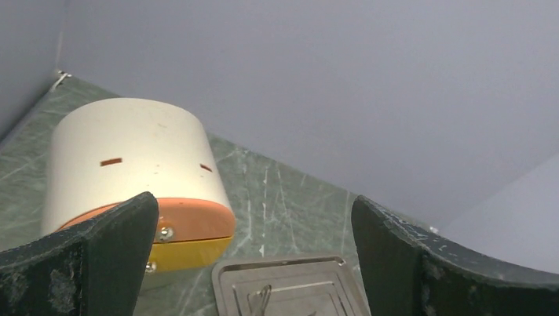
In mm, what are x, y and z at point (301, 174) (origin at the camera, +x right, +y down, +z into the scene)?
(59, 45, 941)

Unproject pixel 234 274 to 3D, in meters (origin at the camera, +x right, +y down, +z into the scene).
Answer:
(-0.085, 0.219, 0.630)

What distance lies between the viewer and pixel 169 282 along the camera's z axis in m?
0.513

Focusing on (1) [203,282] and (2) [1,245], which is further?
(1) [203,282]

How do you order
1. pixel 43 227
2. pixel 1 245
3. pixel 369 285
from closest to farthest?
pixel 369 285
pixel 43 227
pixel 1 245

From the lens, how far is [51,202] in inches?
14.34

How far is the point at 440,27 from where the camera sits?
697 millimetres

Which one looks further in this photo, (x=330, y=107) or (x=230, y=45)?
(x=330, y=107)

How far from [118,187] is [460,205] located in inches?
40.39

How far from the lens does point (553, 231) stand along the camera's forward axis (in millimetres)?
849

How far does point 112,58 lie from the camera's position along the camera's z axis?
28.73 inches

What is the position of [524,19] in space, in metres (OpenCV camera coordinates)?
(0.488, -0.278, 0.687)

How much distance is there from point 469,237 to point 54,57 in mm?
1200

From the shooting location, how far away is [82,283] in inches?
3.41

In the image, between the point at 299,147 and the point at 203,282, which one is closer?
the point at 203,282

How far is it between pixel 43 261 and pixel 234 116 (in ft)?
2.542

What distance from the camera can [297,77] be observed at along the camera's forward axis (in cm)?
76.9

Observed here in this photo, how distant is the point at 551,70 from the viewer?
0.762 m

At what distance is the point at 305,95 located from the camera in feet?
2.624

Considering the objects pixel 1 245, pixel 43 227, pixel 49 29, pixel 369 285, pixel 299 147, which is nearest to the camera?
pixel 369 285

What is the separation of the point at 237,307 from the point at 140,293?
0.546 ft

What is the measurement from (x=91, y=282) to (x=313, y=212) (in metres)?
0.793

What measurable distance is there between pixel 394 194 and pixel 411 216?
0.129 m
